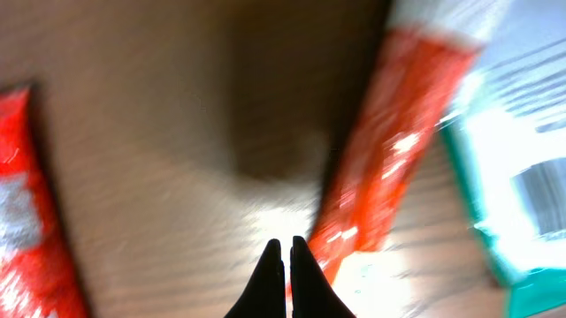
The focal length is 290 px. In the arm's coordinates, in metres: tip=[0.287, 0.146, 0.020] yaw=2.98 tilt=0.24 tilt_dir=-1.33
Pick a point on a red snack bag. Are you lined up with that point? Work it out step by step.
Red snack bag: pixel (40, 292)
Going straight down, the gripper lands at: (287, 222)
Offset right in the image: about -0.105 m
Offset up in the image: about -0.029 m
Image right, in the arm's axes = (cos(yaw), sin(yaw)) = (cos(2.98), sin(2.98)) = (-0.987, 0.161)
Image up, in the arm's axes = (-sin(yaw), cos(yaw)) = (-0.161, -0.987)
Move = offset right * image right + offset up * image up = -0.105 * (-0.987, 0.161) + (-0.029) * (-0.161, -0.987) = (0.108, 0.012) m
Target = tip + move = (0.287, 0.146) + (0.108, 0.012) = (0.395, 0.158) m
Distance to move = sqrt(0.108^2 + 0.012^2) = 0.109 m
Lined up (within 0.02 m)? 0.109 >= 0.02, so no
